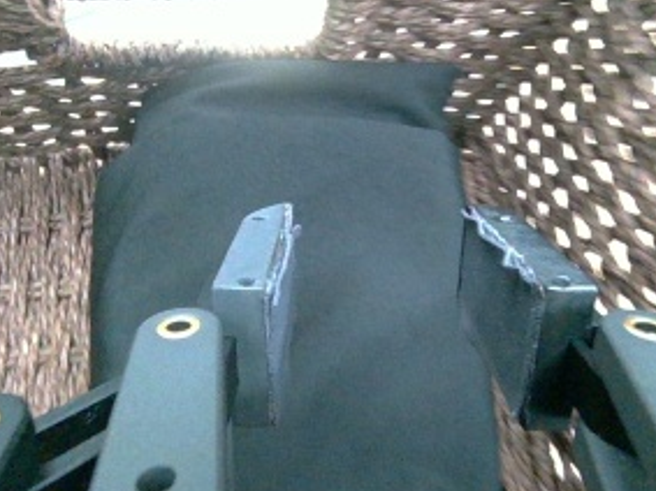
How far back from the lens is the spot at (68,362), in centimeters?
19 centimeters.
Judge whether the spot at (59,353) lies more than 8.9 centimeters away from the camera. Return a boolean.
True
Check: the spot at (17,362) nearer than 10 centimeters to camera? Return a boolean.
False
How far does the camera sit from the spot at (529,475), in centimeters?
21 centimeters.
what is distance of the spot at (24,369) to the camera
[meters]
0.19 meters.
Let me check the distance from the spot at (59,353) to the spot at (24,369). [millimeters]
13 millimeters.
